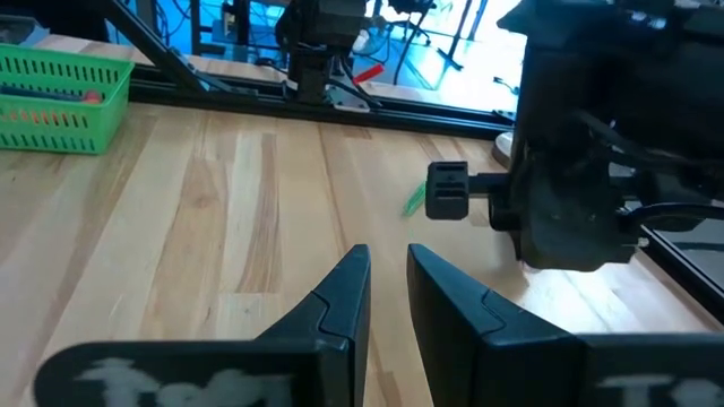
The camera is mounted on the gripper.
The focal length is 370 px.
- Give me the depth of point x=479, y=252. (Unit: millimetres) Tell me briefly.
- Looks like 349mm.
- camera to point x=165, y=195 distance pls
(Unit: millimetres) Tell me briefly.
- 319mm from the camera.
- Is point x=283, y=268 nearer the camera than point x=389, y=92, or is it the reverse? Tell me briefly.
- That would be point x=283, y=268.
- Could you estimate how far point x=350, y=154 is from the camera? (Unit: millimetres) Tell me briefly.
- Point x=350, y=154 sits about 445mm away.
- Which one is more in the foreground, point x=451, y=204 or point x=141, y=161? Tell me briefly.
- That's point x=451, y=204.
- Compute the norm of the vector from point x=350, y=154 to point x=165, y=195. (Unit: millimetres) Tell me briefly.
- It comes to 207mm.
